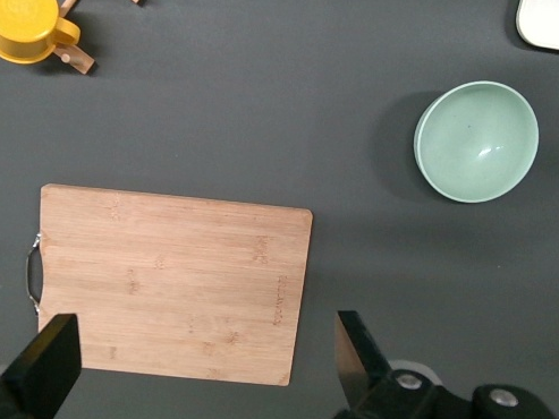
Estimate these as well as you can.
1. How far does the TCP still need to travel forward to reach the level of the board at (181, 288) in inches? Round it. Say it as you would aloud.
Fifteen inches.
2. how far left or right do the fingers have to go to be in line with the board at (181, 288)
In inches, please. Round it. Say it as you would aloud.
Left: two inches.
